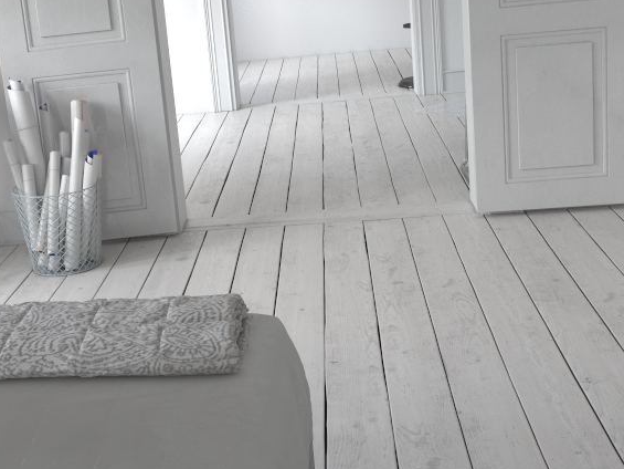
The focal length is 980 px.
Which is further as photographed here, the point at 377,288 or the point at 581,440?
the point at 377,288

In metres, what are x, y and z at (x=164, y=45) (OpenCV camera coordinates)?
(-0.65, -0.83, 4.23)

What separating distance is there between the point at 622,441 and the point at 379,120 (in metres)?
4.18

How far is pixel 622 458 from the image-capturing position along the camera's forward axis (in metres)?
2.43

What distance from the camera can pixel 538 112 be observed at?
4146 mm

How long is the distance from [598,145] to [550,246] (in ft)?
1.91

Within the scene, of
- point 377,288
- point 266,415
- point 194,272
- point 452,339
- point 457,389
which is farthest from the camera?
point 194,272

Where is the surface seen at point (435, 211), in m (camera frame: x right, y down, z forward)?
(0.54, -0.10, 4.42)

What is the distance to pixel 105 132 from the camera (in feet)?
13.6

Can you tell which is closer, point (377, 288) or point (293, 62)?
point (377, 288)

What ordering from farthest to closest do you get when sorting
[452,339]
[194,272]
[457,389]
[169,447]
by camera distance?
[194,272] > [452,339] > [457,389] > [169,447]

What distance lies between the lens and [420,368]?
294cm

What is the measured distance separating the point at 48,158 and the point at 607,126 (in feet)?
7.68

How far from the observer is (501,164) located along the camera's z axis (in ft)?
13.8

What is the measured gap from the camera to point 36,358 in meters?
1.72

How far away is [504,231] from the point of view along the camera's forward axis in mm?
4095

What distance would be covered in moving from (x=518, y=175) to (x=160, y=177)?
1.53 meters

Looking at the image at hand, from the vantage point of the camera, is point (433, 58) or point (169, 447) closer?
point (169, 447)

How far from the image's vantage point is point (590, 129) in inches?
164

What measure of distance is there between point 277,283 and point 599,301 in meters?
1.14

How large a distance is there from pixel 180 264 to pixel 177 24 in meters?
3.56

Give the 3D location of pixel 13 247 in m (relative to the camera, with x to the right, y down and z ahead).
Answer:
(-1.35, 0.06, 4.37)

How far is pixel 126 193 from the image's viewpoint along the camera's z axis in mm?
4247
